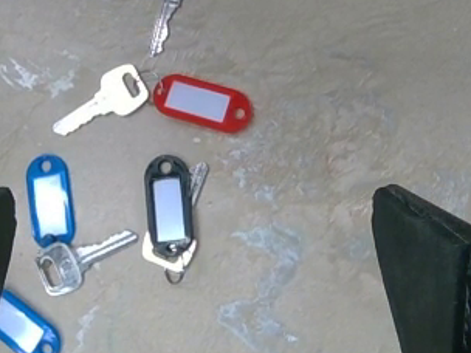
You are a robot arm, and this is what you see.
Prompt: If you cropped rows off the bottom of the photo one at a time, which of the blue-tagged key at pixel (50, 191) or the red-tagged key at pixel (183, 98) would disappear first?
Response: The blue-tagged key

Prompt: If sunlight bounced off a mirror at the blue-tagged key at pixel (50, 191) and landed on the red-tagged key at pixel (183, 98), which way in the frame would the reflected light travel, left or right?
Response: Right

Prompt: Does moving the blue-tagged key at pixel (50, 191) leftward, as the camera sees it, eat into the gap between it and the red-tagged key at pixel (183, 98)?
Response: No

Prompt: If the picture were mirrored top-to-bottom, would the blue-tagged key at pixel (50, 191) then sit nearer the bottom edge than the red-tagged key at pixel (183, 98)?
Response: No

